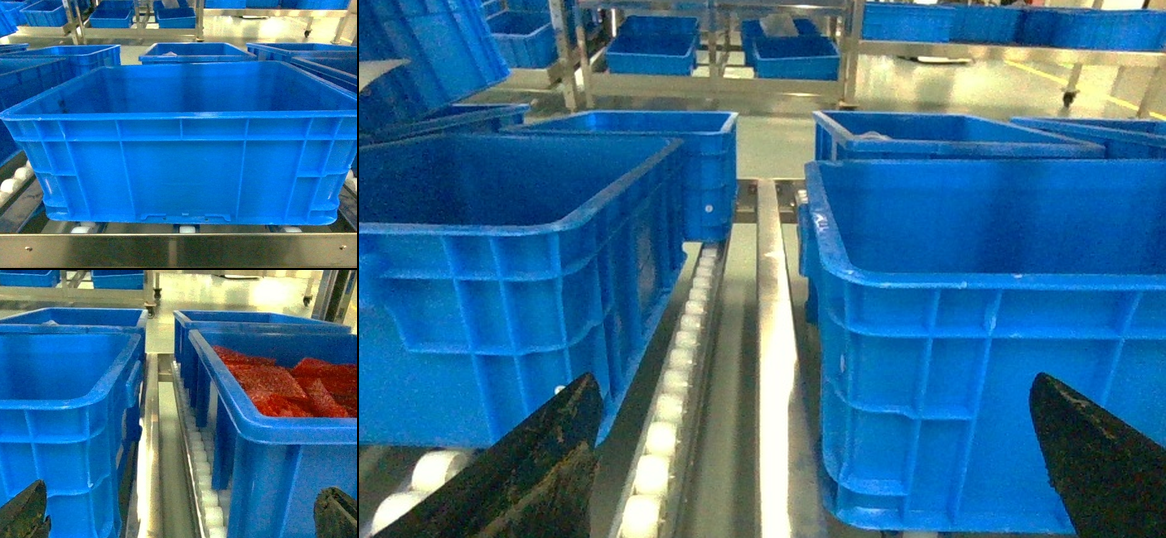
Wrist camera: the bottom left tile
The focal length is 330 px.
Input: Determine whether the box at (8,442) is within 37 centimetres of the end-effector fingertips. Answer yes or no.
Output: Yes
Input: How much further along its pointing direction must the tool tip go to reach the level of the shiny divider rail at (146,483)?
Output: 26.8 centimetres
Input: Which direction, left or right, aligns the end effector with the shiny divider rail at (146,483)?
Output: Left
